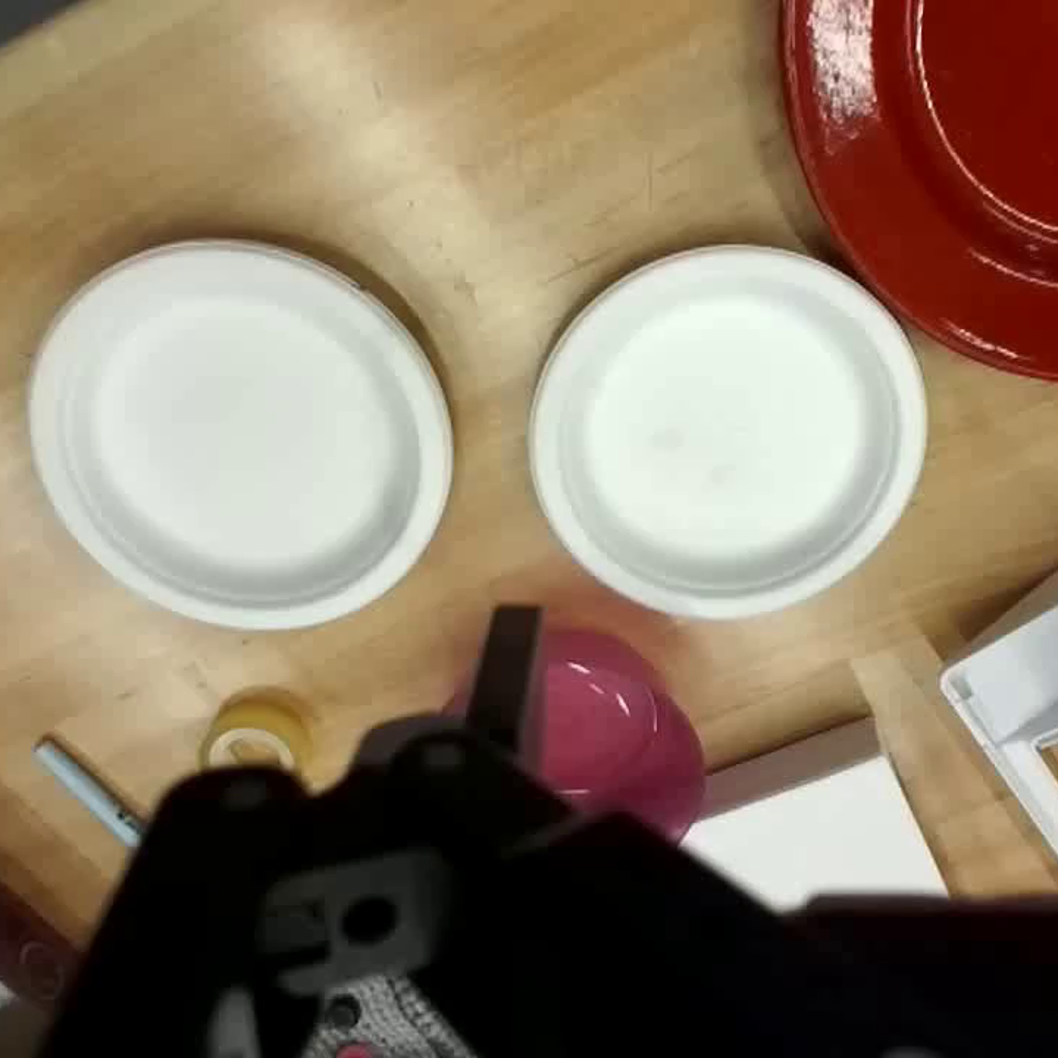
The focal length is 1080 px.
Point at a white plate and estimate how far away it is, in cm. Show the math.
Position in the image: (240, 431)
Endpoints: (36, 367), (444, 503)
Size in the image = sqrt((444 - 36)**2 + (503 - 367)**2) = 430 px
Actual size ~ 15.1 cm
Distance = focal length * actual size / size in the image = 1080 * 15.1 / 430 = 37.9 cm
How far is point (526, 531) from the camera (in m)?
0.440
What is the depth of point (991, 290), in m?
0.387
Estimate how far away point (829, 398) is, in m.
0.417
